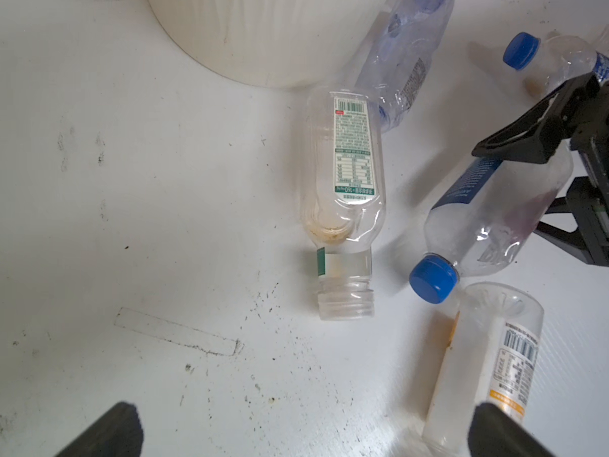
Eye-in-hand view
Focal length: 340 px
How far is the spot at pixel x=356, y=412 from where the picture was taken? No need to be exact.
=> 25 cm
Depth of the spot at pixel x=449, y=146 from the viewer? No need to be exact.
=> 33 cm
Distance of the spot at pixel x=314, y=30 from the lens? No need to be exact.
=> 25 cm
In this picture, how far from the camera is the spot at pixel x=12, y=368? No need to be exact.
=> 21 cm
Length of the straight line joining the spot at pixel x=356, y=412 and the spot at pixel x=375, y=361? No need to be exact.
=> 4 cm
